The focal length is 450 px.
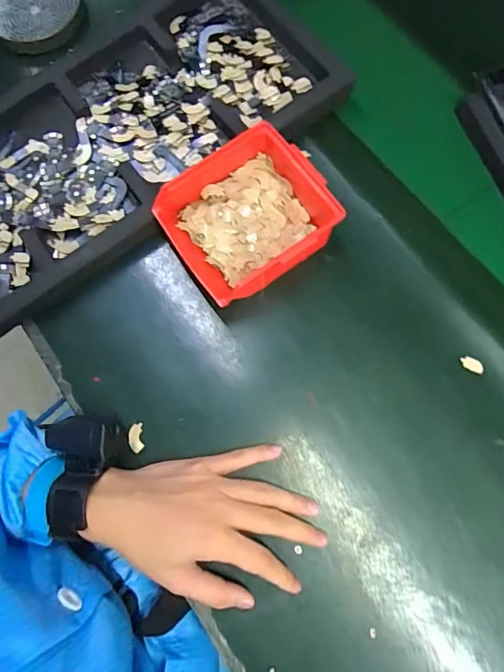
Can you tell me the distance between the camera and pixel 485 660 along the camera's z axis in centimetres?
38.2

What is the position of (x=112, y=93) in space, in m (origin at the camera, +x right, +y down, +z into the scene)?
(-0.153, -0.265, 0.463)

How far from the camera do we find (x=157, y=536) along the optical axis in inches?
13.96

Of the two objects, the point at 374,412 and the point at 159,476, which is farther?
the point at 374,412

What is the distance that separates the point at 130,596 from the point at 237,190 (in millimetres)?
407

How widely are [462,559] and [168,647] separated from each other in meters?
0.273

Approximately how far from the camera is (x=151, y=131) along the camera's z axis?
452mm

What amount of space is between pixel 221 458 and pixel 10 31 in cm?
54.1

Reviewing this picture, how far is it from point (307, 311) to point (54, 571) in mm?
306

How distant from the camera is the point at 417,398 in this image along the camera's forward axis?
1.423 feet

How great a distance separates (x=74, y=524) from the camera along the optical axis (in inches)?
13.87

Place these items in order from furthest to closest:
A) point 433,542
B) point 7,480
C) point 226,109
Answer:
point 226,109, point 433,542, point 7,480

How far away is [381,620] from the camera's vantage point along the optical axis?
388 millimetres

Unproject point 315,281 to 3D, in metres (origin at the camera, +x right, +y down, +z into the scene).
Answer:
(0.060, -0.055, 0.444)

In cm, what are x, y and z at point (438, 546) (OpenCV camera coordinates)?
(15.4, 17.4, 40.8)

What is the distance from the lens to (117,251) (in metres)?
0.419

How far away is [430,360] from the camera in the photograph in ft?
1.425

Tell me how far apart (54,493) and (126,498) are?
5.7cm

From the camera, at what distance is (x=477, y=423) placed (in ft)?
1.383

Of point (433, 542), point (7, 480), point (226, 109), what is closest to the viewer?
point (7, 480)

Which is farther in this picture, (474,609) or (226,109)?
(226,109)

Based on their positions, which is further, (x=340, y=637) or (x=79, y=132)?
(x=79, y=132)

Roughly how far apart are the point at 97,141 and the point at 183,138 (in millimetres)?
91
